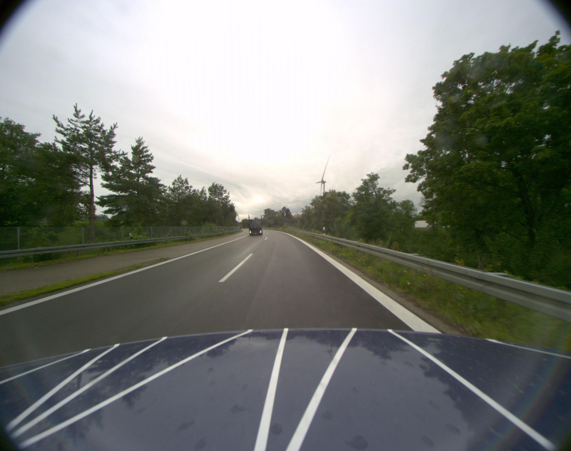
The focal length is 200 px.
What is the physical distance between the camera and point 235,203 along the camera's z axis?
6753 centimetres

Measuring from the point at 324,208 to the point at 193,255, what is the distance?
92.9 ft

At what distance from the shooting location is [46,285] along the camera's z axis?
6.81 m

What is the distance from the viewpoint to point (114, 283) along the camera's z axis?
6.71m

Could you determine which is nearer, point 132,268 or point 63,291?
point 63,291

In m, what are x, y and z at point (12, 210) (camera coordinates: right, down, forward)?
(-23.76, -1.31, 17.80)

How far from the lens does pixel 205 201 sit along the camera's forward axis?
42965mm

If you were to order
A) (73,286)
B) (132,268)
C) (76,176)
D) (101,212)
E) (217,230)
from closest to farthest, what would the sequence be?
(73,286)
(132,268)
(76,176)
(101,212)
(217,230)

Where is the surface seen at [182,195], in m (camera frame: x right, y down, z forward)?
(-15.84, -4.60, 31.43)

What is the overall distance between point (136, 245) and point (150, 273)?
10.5 m

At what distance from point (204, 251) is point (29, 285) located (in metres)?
8.43

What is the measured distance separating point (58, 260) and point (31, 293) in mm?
7244

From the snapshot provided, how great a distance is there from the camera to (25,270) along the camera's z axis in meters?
9.22

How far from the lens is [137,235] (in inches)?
694

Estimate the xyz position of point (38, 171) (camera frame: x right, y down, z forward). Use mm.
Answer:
(-16508, -3625, 13678)

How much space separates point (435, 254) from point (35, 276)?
40.6 metres

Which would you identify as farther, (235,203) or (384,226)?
(235,203)

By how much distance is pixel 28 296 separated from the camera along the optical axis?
5.51 metres

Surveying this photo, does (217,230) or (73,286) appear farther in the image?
(217,230)

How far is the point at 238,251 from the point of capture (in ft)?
46.9

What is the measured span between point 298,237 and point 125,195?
20.8 meters

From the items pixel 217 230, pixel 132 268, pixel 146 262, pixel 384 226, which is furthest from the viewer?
pixel 217 230

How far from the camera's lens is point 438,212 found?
29.0 feet
